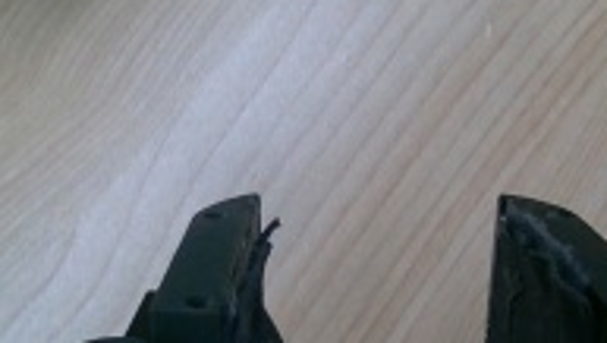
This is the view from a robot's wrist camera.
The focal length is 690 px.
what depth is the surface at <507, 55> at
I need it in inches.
7.6
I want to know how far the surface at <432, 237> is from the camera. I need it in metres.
0.173
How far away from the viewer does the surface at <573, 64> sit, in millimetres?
195
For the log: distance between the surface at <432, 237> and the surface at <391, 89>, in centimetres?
4.1
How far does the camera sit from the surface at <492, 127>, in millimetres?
185
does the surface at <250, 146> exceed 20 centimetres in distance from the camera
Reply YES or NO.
NO.
